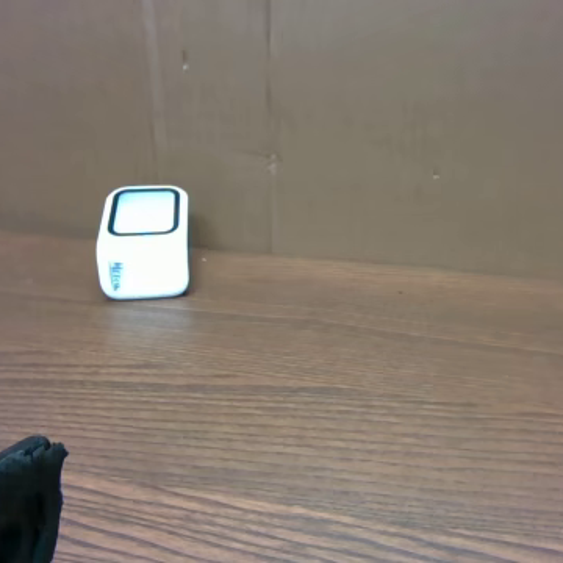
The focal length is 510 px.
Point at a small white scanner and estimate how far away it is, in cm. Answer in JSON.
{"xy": [143, 271], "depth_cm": 51.5}
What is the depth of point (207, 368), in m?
0.426
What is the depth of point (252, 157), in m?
0.607
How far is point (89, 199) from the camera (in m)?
0.670
